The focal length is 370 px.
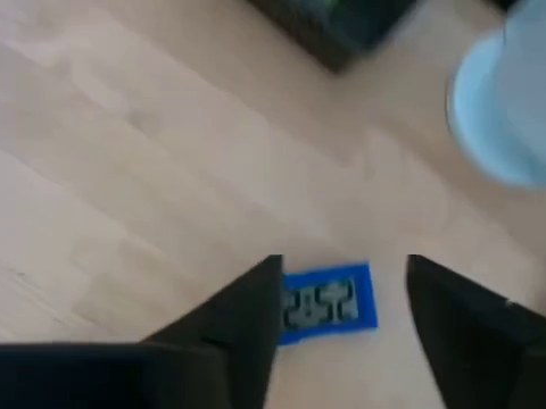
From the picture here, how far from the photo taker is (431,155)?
8.54 inches

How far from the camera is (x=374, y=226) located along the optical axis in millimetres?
208

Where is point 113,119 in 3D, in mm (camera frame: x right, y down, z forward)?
(-87, -47, 212)

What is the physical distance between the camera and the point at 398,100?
0.729 feet

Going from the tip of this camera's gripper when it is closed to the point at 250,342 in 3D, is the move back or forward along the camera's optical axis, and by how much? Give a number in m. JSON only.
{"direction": "back", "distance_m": 0.035}

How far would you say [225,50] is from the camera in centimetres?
22.3

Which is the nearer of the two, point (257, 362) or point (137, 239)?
point (257, 362)

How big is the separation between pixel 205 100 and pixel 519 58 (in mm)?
165

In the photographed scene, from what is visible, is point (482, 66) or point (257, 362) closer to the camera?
point (257, 362)

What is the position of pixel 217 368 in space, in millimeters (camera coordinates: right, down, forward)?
(-8, 24, 55)

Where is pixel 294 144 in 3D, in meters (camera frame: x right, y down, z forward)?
(0.013, -0.035, 0.214)

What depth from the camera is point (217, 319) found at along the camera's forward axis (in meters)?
0.067

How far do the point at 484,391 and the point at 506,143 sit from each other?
168 millimetres

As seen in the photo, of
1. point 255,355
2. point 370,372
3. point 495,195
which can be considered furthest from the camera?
point 495,195

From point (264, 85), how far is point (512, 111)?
0.446ft

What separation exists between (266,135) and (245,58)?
1.95 inches

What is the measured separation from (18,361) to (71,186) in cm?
18.8

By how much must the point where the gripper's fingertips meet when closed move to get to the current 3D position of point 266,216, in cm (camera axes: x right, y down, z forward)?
(-2.4, -1.3, 9.9)

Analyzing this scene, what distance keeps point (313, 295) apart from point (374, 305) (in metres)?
0.032

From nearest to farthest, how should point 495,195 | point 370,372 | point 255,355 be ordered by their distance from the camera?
point 255,355, point 370,372, point 495,195

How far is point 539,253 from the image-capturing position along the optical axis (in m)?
0.209

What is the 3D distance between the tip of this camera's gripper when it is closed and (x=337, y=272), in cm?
8.4

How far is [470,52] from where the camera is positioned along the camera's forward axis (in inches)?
8.89

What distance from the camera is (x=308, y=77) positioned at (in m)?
0.222

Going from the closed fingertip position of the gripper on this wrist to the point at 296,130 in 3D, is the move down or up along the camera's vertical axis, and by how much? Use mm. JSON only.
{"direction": "up", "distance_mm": 63}

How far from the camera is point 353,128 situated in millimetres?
218

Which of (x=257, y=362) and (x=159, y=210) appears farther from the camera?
(x=159, y=210)
